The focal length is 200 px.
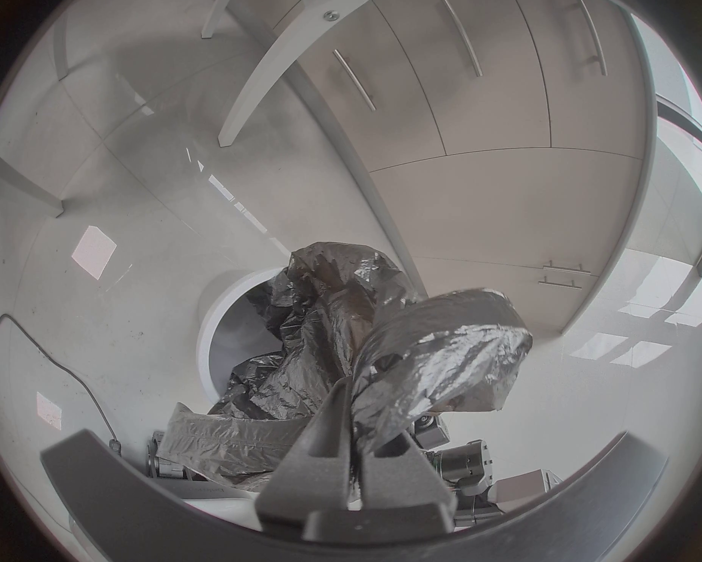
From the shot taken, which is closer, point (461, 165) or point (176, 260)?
point (176, 260)

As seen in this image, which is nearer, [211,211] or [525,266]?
[211,211]

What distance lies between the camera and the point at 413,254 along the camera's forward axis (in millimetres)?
744

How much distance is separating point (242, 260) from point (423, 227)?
526 mm

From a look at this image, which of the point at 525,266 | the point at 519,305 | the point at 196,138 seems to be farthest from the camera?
the point at 519,305

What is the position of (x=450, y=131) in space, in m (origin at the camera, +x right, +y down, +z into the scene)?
(0.203, -0.304, 0.311)

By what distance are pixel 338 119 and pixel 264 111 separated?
0.189 meters

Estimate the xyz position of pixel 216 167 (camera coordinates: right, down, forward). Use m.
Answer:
(-0.284, -0.238, 0.328)

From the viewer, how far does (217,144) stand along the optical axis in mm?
315

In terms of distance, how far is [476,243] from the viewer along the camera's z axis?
530 millimetres

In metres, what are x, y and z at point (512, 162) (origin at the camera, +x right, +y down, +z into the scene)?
(0.330, -0.241, 0.289)

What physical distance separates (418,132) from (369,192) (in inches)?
12.39

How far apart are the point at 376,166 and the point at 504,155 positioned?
315mm

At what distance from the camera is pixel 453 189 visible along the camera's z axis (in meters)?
0.425

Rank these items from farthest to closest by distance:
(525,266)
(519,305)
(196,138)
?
(519,305) → (525,266) → (196,138)

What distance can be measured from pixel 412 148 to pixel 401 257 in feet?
1.830

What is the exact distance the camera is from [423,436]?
16.6 centimetres

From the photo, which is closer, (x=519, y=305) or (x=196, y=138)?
(x=196, y=138)

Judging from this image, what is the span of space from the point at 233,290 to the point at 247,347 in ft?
0.963

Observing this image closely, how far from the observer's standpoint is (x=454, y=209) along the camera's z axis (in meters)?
0.476

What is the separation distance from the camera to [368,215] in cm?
70.7

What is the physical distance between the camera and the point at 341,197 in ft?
1.966

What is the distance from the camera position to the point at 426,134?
1.127 ft
